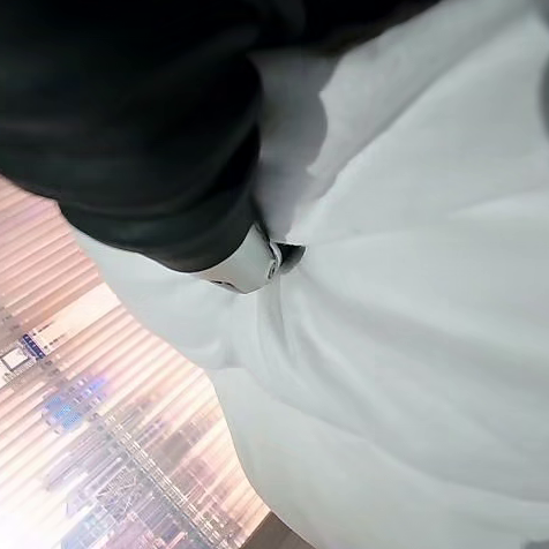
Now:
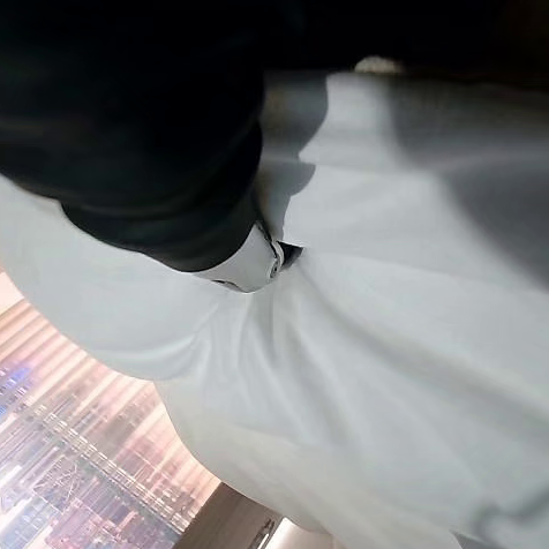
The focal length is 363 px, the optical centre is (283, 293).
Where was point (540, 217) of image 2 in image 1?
out of view
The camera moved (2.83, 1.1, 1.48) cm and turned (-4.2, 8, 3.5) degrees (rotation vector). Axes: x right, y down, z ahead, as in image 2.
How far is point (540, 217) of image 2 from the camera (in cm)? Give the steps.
In image 1: out of view, so can't triangulate
Depth by eye ≈ 7.3 cm
